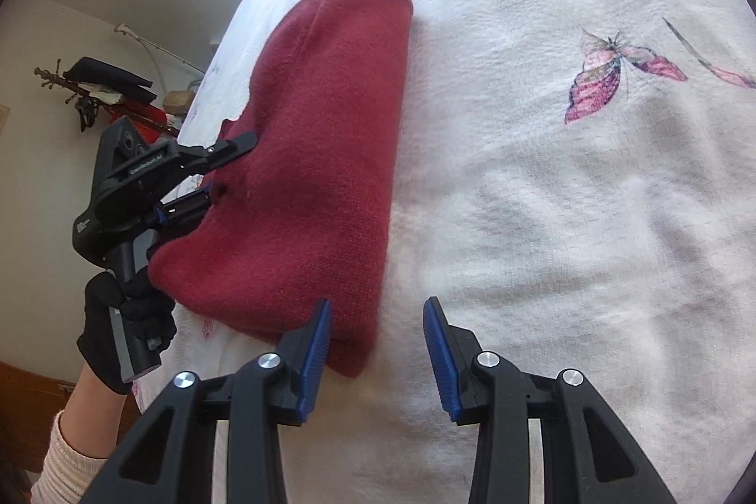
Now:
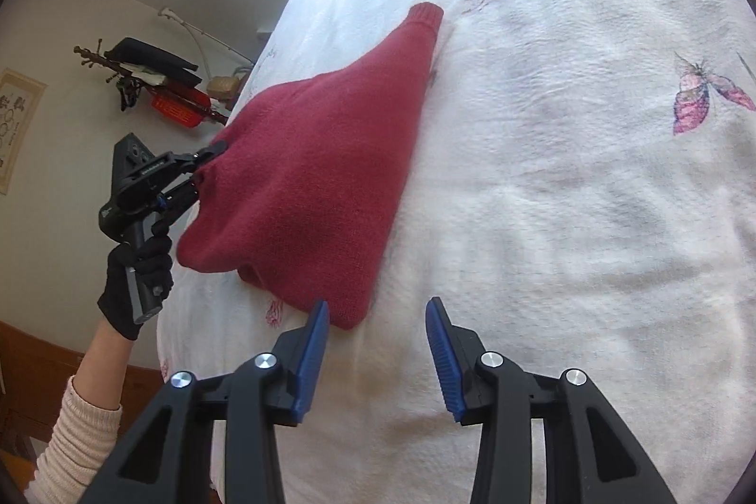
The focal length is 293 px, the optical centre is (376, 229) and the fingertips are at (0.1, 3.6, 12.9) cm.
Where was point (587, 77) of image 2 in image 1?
[472, 72]
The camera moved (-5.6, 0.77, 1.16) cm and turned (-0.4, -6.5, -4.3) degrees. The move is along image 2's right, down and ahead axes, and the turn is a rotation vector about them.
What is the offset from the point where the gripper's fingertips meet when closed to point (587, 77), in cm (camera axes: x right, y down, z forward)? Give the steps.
Same point in image 1: (472, 72)
Lens distortion: too large to triangulate
Estimated depth ~ 13.7 cm
Right of the camera ~ 14.1 cm
Down from the camera ~ -10.2 cm
Offset = (right, down, depth) - fingertips = (14.1, -10.2, 13.7) - (0.1, 3.6, 12.9) = (14.0, -13.8, 0.8) cm
If I closed now, would that point be between the fingertips? no
